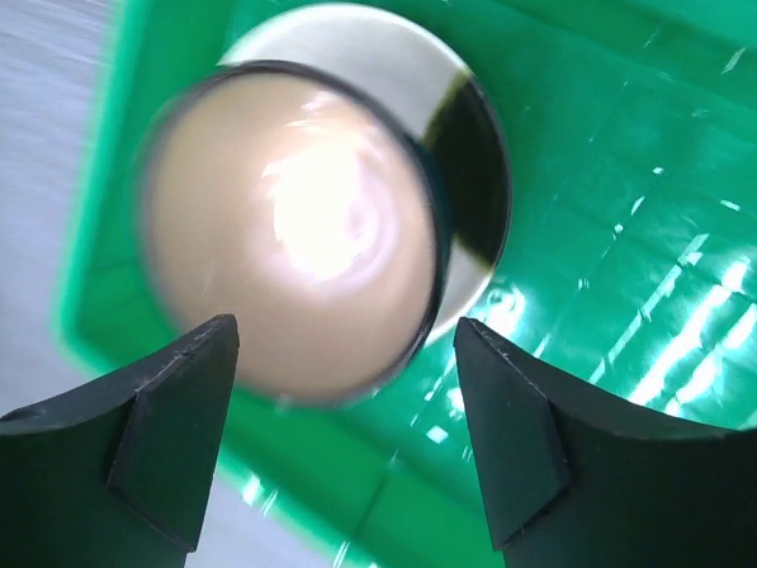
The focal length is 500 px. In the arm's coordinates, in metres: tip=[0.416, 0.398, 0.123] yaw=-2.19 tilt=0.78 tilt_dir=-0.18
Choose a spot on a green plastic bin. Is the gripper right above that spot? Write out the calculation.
Green plastic bin: at (618, 69)
Spot straight below the gripper: (424, 270)
Offset right in the picture ≈ 0.074 m
Offset up in the picture ≈ 0.084 m
Picture right, in the arm's axes = (cos(yaw), sin(yaw)) = (cos(-2.19), sin(-2.19)) = (-0.580, -0.814)
Picture up, in the arm's axes = (-sin(yaw), cos(yaw)) = (0.814, -0.580)
Move = offset right * picture right + offset up * picture up = 0.074 * (-0.580, -0.814) + 0.084 * (0.814, -0.580) = (0.025, -0.109) m
Target = tip + move = (0.416, 0.398) + (0.025, -0.109) = (0.441, 0.289) m
Length of the move = sqrt(0.025^2 + (-0.109)^2) = 0.112 m
Lined up (within 0.02 m)? 0.112 >= 0.02, so no
